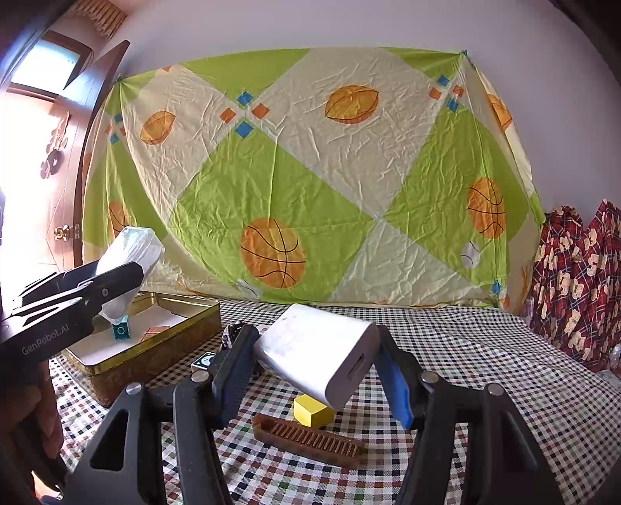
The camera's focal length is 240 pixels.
the brown comb at <310, 439> depth: 16 cm.
distance from camera to the white power bank at <318, 354>: 9 cm.
deeper object, the yellow block at <312, 412> vs the teal block at <121, 330>: The teal block.
depth of the spot at pixel <387, 200>: 50 cm.
nearer to lens (the spot at pixel <271, 227> / the spot at pixel <210, 330>): The spot at pixel <210, 330>.
the spot at pixel <207, 321> camera range: 36 cm.
farther from viewpoint the spot at pixel <284, 444> vs the spot at pixel <405, 72>: The spot at pixel <405, 72>.
the white power bank at <318, 354> ↔ the brown comb at <310, 439> distance: 13 cm.
